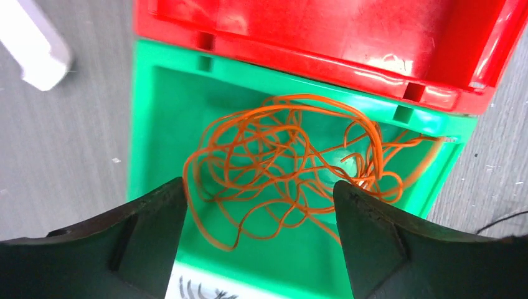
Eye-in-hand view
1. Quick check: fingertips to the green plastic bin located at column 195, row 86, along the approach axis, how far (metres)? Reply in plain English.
Only counting the approach direction, the green plastic bin located at column 195, row 86 is forward of the fingertip plane by 0.062 m.
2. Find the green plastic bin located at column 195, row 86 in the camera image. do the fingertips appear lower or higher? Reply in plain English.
In the camera image, the fingertips appear lower than the green plastic bin located at column 195, row 86.
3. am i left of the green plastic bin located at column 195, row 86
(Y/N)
N.
